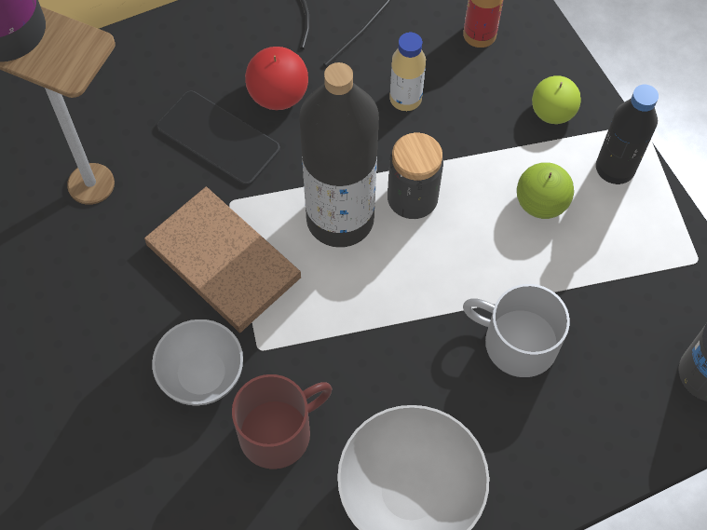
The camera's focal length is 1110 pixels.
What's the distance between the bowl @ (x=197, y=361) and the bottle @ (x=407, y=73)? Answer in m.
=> approx. 0.46 metres
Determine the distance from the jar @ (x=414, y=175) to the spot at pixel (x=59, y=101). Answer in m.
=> approx. 0.42 metres
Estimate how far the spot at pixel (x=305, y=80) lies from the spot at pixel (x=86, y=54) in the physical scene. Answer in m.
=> approx. 0.37 metres
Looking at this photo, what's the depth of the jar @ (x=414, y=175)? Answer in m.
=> approx. 1.34 metres
